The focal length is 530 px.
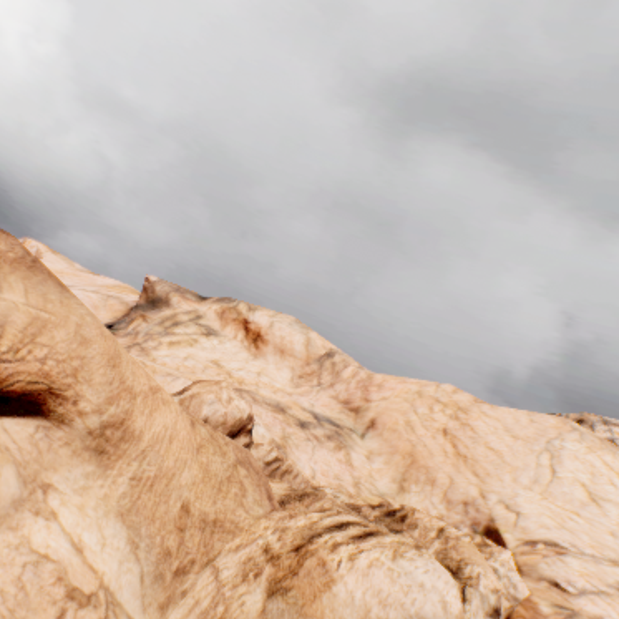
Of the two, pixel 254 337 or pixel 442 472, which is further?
pixel 254 337

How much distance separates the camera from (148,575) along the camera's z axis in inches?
340

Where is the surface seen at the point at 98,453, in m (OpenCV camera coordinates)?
(-3.70, 2.54, 8.71)

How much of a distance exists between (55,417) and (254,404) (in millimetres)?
15310

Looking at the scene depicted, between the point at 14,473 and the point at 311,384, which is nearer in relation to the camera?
the point at 14,473

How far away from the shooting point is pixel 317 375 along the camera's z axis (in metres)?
32.0

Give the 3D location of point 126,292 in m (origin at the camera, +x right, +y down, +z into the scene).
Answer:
(-15.63, -1.23, 43.31)

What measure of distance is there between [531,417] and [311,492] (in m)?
16.4

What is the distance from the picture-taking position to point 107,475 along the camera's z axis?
8.71 metres

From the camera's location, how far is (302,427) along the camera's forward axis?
81.5ft

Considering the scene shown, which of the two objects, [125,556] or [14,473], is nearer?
[14,473]

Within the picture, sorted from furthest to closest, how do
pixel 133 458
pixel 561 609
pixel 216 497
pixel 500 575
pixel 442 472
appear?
pixel 442 472, pixel 561 609, pixel 500 575, pixel 216 497, pixel 133 458

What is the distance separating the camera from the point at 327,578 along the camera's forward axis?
919 centimetres

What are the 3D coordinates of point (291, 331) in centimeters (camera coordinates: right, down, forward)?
(-135, 148, 3265)

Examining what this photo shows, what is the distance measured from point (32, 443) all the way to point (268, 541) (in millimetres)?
5009

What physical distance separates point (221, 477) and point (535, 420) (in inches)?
772

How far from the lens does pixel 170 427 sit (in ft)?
32.6

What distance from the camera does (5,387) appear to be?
7443mm

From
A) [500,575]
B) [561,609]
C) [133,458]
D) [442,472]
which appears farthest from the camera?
[442,472]

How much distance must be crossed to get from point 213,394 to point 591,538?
14.0m

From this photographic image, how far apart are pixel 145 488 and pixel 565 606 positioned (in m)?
13.1

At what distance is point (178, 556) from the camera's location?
30.7ft

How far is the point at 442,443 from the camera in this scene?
24174 millimetres
